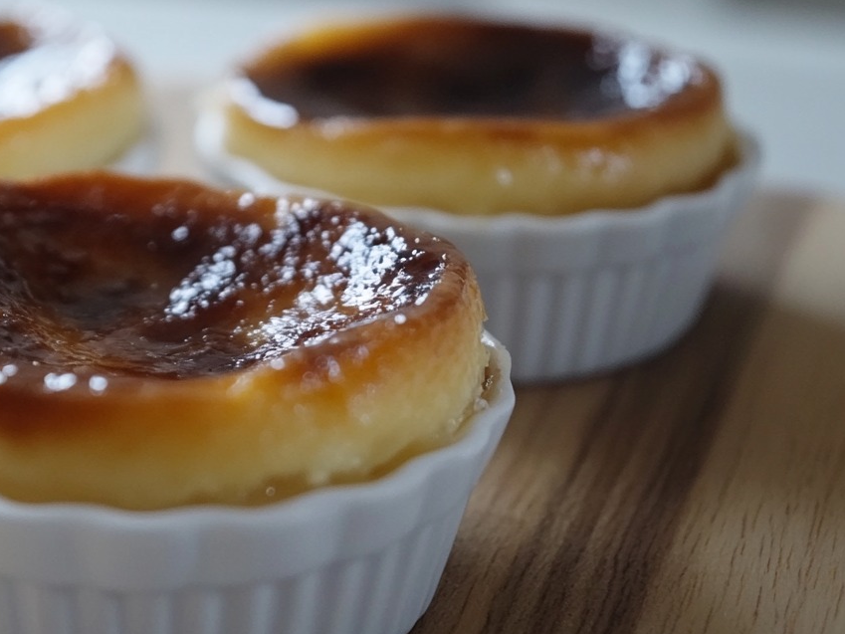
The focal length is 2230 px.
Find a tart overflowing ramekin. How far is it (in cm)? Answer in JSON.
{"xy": [509, 169], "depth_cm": 34.4}
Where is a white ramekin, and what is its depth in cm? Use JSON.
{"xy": [569, 266], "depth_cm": 34.6}
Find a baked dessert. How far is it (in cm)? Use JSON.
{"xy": [138, 337], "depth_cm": 28.3}
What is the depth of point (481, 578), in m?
0.29
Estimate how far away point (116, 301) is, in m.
0.29
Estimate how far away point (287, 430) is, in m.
0.26
